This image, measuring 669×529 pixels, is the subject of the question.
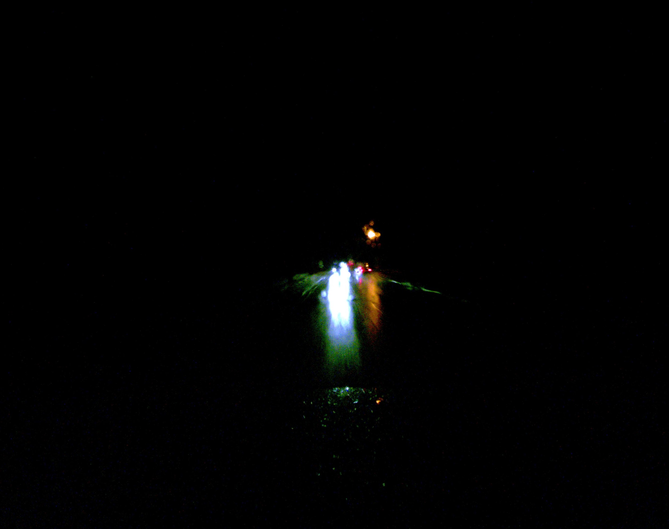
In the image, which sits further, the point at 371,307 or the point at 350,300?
the point at 350,300

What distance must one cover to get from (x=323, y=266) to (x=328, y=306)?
148ft

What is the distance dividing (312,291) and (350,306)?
6.01 m

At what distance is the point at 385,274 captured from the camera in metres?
28.8

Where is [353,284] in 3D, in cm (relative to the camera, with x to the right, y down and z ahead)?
(150, 139, 1944)

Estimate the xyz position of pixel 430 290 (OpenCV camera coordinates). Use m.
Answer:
(5.10, 1.26, 12.61)

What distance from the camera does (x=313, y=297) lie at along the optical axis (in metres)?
12.3

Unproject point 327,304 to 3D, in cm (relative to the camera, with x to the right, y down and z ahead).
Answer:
(-34, 161, 1008)

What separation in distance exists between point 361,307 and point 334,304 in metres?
1.47

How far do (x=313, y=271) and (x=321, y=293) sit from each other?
24359 mm

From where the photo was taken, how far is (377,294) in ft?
42.0

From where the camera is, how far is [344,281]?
73.7 feet

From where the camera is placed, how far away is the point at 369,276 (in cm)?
2498

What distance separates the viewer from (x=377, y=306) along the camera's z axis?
9.22m

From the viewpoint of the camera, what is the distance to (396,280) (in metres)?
20.0

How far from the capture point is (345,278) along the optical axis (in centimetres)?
2658

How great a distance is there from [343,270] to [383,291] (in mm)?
25766

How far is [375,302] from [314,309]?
2.76 meters

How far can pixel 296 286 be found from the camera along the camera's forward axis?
17.8 meters
